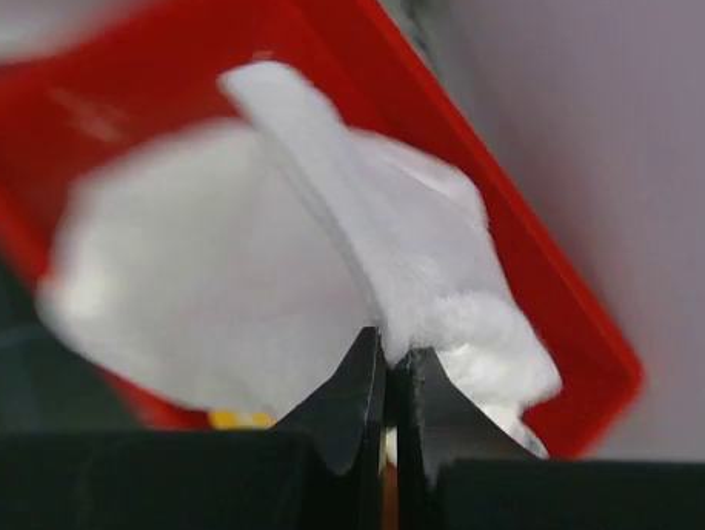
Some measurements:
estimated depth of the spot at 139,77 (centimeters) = 43.1
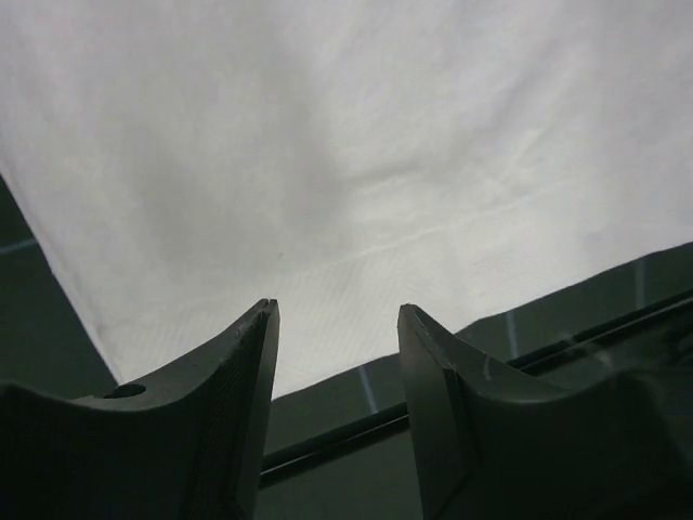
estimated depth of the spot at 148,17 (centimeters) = 20.1
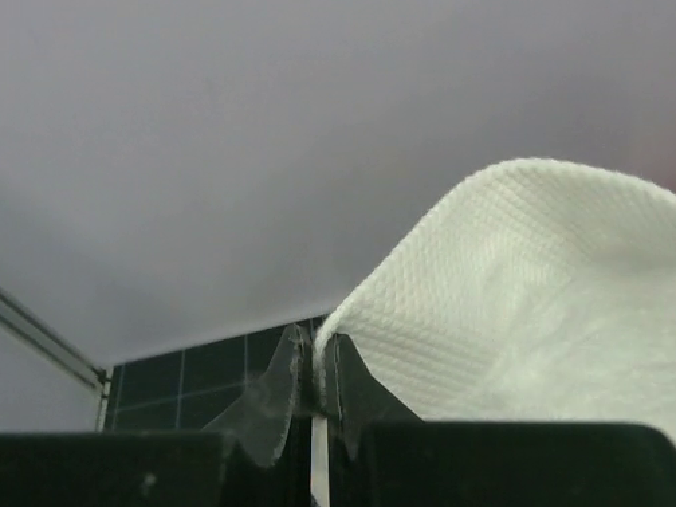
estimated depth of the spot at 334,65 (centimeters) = 52.4
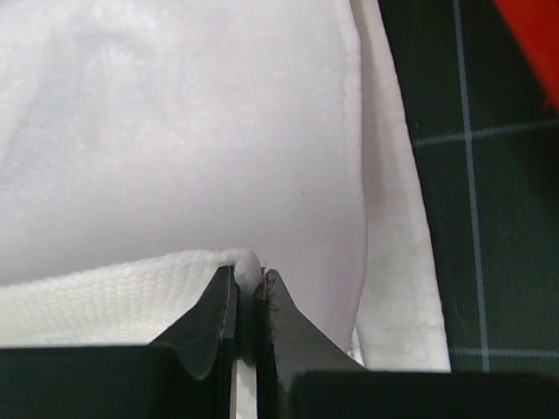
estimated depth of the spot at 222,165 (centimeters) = 24.6
